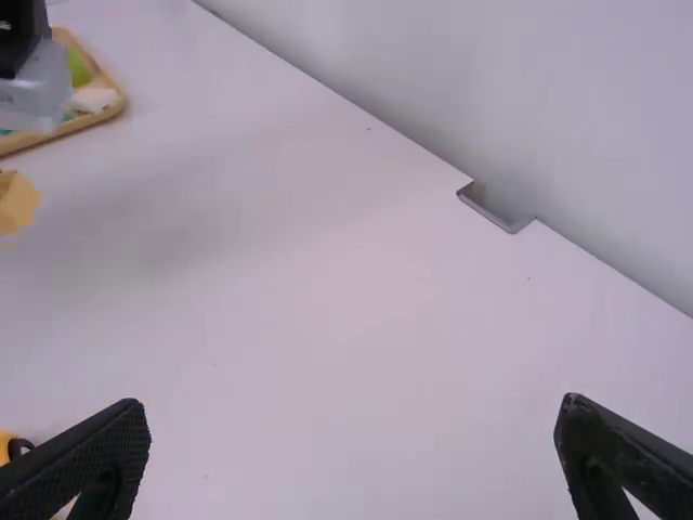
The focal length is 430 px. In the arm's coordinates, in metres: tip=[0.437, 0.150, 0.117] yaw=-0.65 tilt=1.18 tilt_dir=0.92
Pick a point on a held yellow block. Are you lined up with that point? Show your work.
Held yellow block: pixel (16, 204)
Going straight down, the gripper lands: below the image
Error right in the image ≈ -0.189 m
Error up in the image ≈ 0.146 m
Image right, in the arm's axes = (cos(yaw), sin(yaw)) = (cos(-0.65), sin(-0.65)) = (0.796, -0.605)
Image up, in the arm's axes = (-sin(yaw), cos(yaw)) = (0.605, 0.796)
Move = error right × image right + error up × image up = -0.189 × (0.796, -0.605) + 0.146 × (0.605, 0.796) = (-0.062, 0.231) m
New position = tip + move = (0.437, 0.150) + (-0.062, 0.231) = (0.375, 0.381) m
Length of the move = √((-0.062)² + 0.231²) = 0.239 m
Lined up (within 0.02 m)? 0.239 ≥ 0.02, so no
